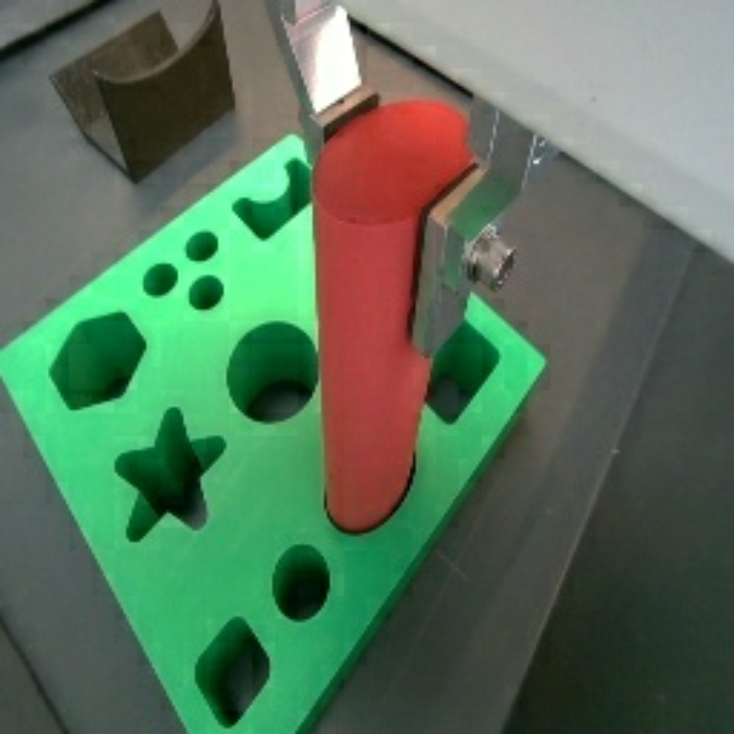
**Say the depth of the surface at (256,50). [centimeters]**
49.2 centimeters

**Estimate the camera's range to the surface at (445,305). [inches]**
5.1 inches

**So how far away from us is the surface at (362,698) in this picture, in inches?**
9.1 inches

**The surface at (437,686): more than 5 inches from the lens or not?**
Yes

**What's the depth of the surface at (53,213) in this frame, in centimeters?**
37.8 centimeters

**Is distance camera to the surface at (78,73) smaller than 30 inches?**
Yes

